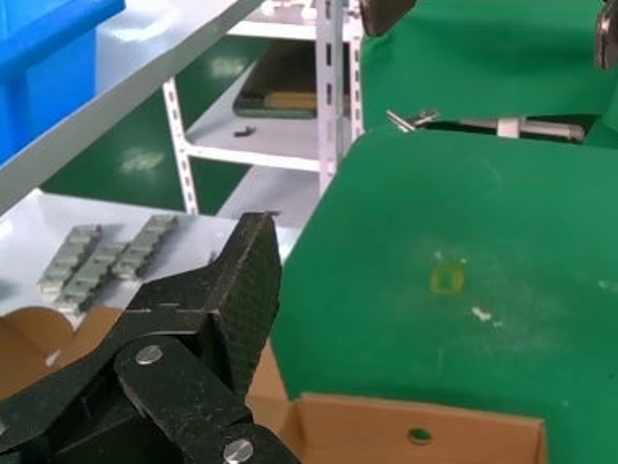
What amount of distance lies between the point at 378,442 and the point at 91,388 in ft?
1.439

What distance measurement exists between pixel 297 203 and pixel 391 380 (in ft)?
4.359

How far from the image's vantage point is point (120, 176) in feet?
7.699

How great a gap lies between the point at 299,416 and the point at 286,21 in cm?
114.3

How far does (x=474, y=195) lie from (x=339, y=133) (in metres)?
0.253

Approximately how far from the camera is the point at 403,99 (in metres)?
1.393

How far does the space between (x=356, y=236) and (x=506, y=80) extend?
29.28 inches

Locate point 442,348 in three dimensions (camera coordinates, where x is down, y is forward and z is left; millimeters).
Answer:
(100, 604, -115)

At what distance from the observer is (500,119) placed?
4.597 feet

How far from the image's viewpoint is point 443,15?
1287 mm

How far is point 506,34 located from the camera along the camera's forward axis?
127.4 cm

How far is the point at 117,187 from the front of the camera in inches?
90.73

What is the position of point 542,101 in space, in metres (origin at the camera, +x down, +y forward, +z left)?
(-0.258, 1.332, -0.460)

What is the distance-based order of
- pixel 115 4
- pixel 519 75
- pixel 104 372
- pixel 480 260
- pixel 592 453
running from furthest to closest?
1. pixel 519 75
2. pixel 480 260
3. pixel 592 453
4. pixel 115 4
5. pixel 104 372

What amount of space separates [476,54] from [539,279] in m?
0.764

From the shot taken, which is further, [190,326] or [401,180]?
[401,180]

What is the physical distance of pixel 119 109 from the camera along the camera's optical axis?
0.424m

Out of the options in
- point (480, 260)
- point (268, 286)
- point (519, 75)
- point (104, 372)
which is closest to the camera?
point (104, 372)

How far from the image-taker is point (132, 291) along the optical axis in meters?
0.863

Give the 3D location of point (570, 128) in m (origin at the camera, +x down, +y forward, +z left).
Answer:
(-0.218, 1.420, -0.552)

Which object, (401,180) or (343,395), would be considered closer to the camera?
(343,395)

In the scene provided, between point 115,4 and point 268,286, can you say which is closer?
point 268,286

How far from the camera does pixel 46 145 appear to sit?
1.224 ft
